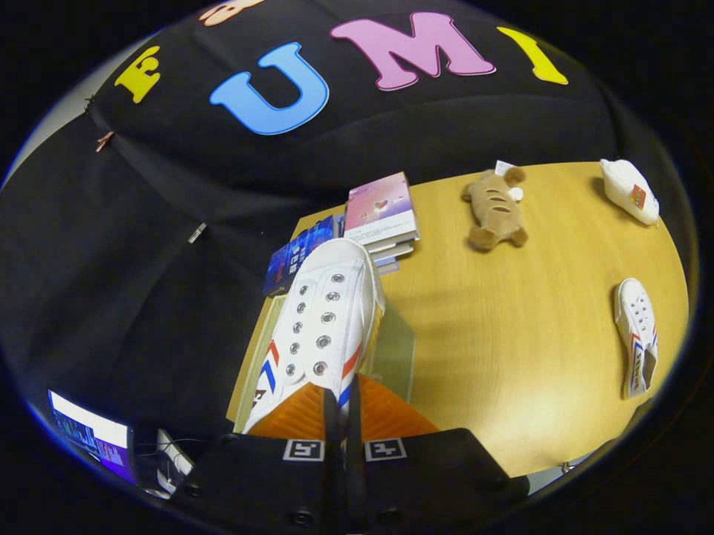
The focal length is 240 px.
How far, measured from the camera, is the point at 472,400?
28.7 cm

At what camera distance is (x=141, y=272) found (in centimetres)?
63.1

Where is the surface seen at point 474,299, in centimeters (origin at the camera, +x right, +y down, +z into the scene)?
(21.2, 6.5, 40.2)

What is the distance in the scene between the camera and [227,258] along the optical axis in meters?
0.964

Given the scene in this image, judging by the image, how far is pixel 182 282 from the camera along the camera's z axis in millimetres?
774

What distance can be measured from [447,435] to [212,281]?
1.039 meters

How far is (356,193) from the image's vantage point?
2.081ft

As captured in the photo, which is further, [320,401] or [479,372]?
[479,372]

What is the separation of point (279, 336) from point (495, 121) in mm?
769

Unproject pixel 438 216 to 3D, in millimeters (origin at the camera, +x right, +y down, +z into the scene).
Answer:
(205, -148, 580)

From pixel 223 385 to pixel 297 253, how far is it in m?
0.747

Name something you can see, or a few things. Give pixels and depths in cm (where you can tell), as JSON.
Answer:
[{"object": "light wooden table", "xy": [532, 327], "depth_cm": 31.1}, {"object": "matching white shoe", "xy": [638, 336]}]

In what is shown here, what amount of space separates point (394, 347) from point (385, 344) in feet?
0.110

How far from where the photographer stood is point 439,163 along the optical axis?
0.654 m

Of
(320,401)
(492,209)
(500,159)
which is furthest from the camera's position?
(500,159)

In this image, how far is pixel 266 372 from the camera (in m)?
0.135

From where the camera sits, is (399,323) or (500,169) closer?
(399,323)

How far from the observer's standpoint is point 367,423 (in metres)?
0.083
